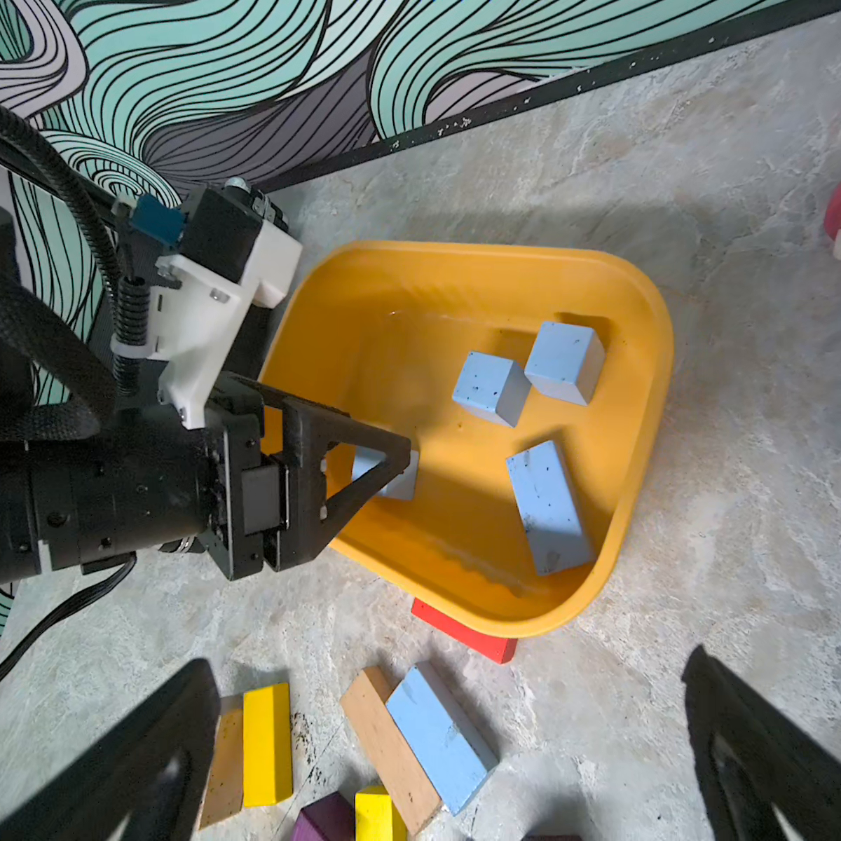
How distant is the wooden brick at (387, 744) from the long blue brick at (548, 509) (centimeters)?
14.8 cm.

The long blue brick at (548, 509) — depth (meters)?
0.241 m.

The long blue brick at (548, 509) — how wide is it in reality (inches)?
1.1 in.

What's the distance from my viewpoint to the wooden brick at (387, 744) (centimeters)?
25.5 cm.

